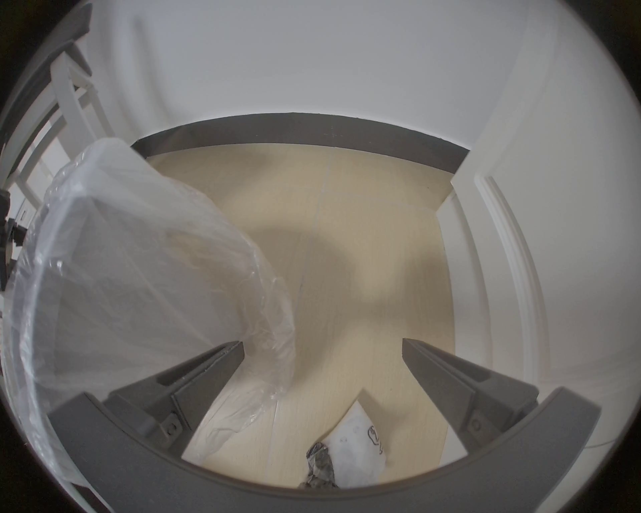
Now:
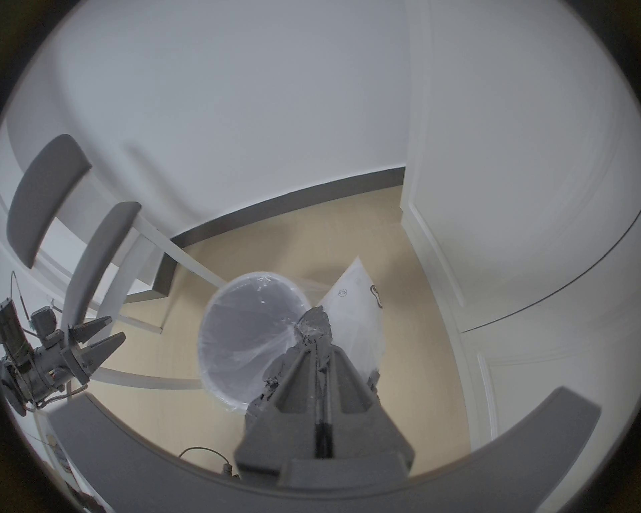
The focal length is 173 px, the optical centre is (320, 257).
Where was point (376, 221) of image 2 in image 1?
[402, 195]
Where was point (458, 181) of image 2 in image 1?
out of view
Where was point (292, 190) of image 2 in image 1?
[299, 111]
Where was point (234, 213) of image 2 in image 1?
[214, 122]
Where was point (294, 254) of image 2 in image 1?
[260, 192]
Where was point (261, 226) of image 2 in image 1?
[240, 149]
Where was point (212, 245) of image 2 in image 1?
[176, 158]
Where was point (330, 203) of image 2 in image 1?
[344, 151]
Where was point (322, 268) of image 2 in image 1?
[291, 226]
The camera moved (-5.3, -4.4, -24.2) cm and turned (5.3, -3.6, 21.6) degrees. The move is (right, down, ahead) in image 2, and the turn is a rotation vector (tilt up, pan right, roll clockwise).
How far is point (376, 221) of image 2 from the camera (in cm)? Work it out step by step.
In image 1: (402, 195)
Lens distortion: too large to triangulate
Depth ≈ 61.3 cm
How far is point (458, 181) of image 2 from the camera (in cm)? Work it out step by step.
In image 1: out of view, so can't triangulate
Depth ≈ 22.2 cm
